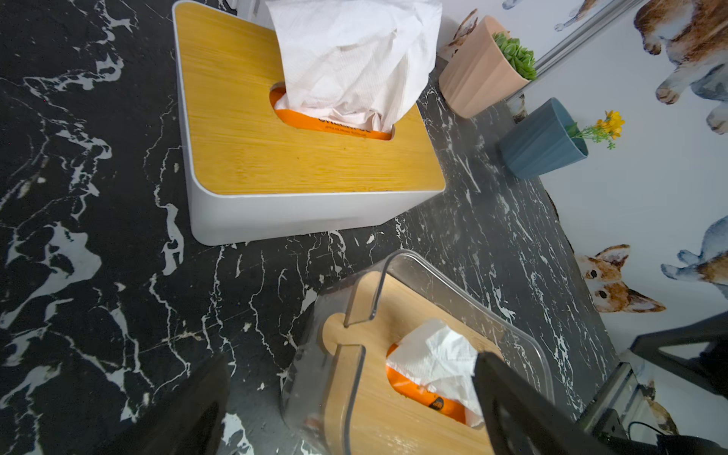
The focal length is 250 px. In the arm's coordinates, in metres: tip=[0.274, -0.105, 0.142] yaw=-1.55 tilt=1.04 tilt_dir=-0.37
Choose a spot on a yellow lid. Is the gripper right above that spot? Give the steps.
Yellow lid: pixel (254, 155)
Going straight down, the gripper lands at: (261, 360)
Error right in the image: about -0.045 m
Error up in the image: about 0.100 m
Image right, in the arm's axes = (cos(yaw), sin(yaw)) = (cos(-1.55), sin(-1.55)) = (0.021, -1.000)
Image up, in the arm's axes = (-sin(yaw), cos(yaw)) = (1.000, 0.021)
Move = error right * image right + error up * image up = -0.045 * (0.021, -1.000) + 0.100 * (1.000, 0.021) = (0.099, 0.047) m
New position = tip + move = (0.274, -0.105) + (0.099, 0.047) = (0.373, -0.058) m
Distance to move = sqrt(0.099^2 + 0.047^2) = 0.110 m
Lined up (within 0.02 m)? 0.110 >= 0.02, so no
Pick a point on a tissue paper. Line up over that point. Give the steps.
Tissue paper: pixel (357, 48)
Going straight down, the gripper lands at: (261, 360)
Error right in the image: about -0.004 m
Error up in the image: about 0.166 m
Image right, in the arm's axes = (cos(yaw), sin(yaw)) = (cos(-1.55), sin(-1.55)) = (0.021, -1.000)
Image up, in the arm's axes = (-sin(yaw), cos(yaw)) = (1.000, 0.021)
Move = error right * image right + error up * image up = -0.004 * (0.021, -1.000) + 0.166 * (1.000, 0.021) = (0.166, 0.007) m
New position = tip + move = (0.274, -0.105) + (0.166, 0.007) = (0.440, -0.098) m
Distance to move = sqrt(0.166^2 + 0.007^2) = 0.166 m
Lined up before moving (within 0.02 m)? 0.166 >= 0.02, so no
